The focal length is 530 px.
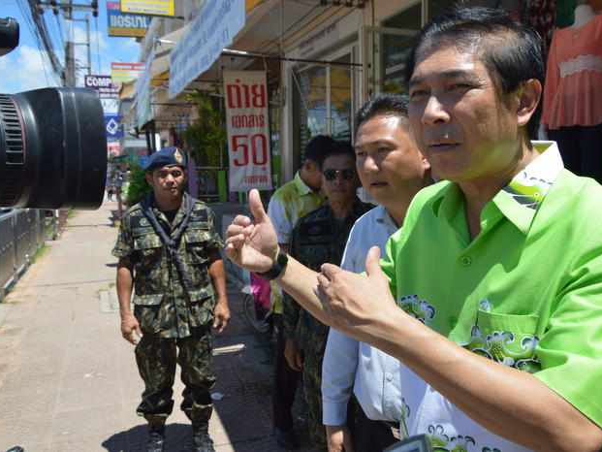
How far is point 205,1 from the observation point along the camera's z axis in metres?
4.81

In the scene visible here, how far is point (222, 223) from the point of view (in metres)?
8.43

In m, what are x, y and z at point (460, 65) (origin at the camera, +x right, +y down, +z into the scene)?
(0.30, -0.30, 1.00)

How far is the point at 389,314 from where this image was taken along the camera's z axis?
2.95ft

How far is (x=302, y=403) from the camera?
398 cm

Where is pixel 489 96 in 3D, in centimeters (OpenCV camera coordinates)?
(35, -24, 99)

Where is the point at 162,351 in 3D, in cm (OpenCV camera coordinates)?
(-82, 74, 315)

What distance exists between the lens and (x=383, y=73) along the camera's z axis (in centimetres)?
491

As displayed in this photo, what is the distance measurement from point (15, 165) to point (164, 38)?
7.53 meters

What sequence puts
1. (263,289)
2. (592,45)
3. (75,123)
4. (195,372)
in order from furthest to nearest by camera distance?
(263,289) > (195,372) > (592,45) > (75,123)

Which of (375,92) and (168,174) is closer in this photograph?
(168,174)

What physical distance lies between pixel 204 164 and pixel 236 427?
9389 mm

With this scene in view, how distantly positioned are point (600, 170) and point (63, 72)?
70.9 ft

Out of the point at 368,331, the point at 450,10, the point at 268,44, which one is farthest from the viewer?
the point at 268,44

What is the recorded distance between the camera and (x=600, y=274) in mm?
860

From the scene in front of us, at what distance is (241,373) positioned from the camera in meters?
4.58

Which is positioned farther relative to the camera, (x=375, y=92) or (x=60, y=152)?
(x=375, y=92)

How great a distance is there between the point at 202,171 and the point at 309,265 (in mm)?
9946

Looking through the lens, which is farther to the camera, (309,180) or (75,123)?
(309,180)

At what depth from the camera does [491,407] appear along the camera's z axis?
0.82 metres

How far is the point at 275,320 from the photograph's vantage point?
3587 mm

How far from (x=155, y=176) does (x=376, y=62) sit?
2432 mm

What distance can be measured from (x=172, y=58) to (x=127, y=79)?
20.2m
